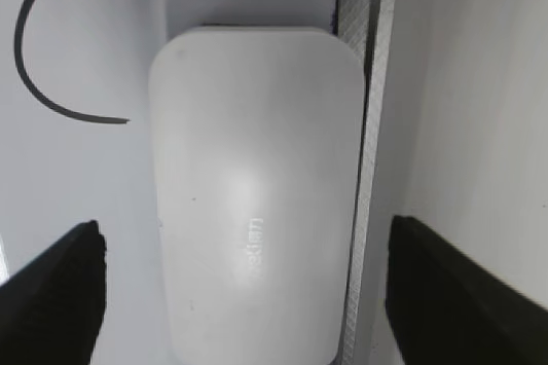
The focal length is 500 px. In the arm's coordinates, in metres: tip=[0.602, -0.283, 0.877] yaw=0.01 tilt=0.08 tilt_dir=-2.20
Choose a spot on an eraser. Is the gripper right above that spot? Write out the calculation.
Eraser: pixel (252, 197)
Spot straight below the gripper: (247, 183)
Gap right in the image ~ 0.002 m
Gap up in the image ~ -0.005 m
Image right, in the arm's axes = (cos(yaw), sin(yaw)) = (cos(0.01), sin(0.01)) = (1.000, 0.010)
Image up, in the arm's axes = (-sin(yaw), cos(yaw)) = (-0.010, 1.000)
Move = gap right * image right + gap up * image up = 0.002 * (1.000, 0.010) + (-0.005) * (-0.010, 1.000) = (0.002, -0.005) m
Goal = tip + move = (0.602, -0.283) + (0.002, -0.005) = (0.604, -0.288) m
Length of the move = sqrt(0.002**2 + (-0.005)**2) = 0.005 m
Lined up (within 0.02 m)? 0.005 < 0.02, so yes
